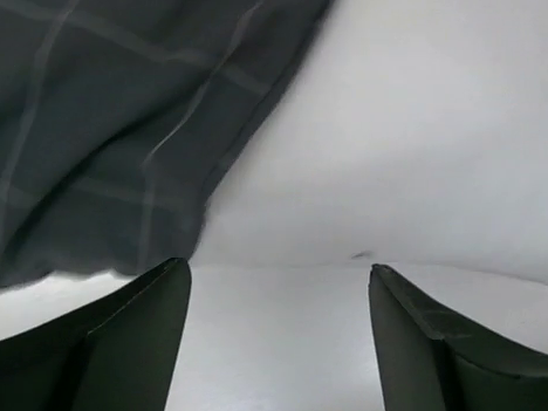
The distance from the camera to the spot at (343,285) minus the distance to the spot at (127,63) comes out to 8.3 inches.
In this image, the depth of the spot at (27,28) is roughly 8.9 inches.
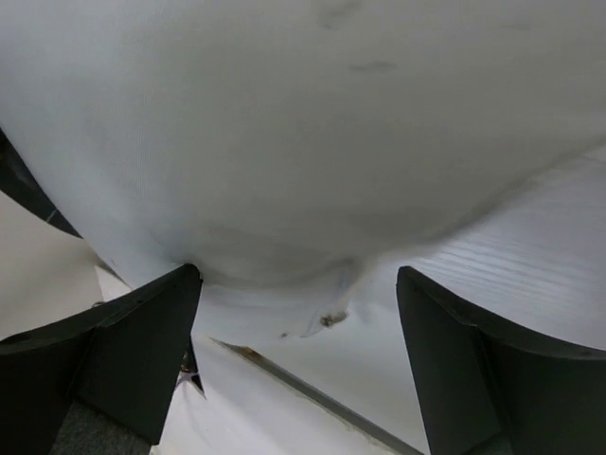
The distance from the camera to the spot at (440,243) minus the distance to the spot at (510,126) comes out to 1.7 inches.
In this image, the depth of the spot at (535,370) is roughly 2.3 inches.
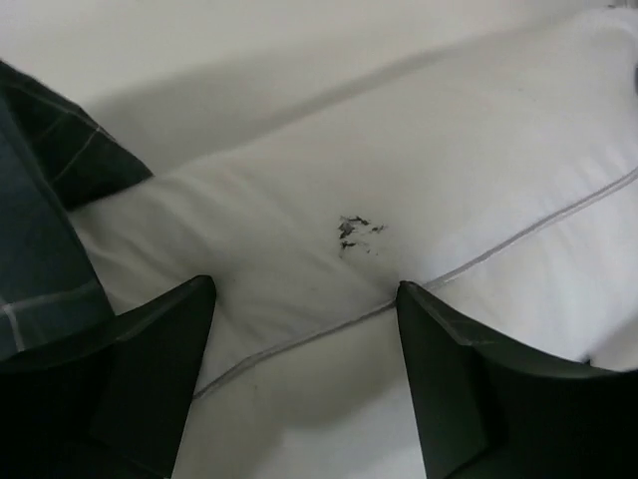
The distance from the camera to the spot at (634,167) minus the distance to the spot at (445,312) comes out to 3.1 inches.
In this image, the depth of the spot at (382,289) is roughly 5.9 inches.
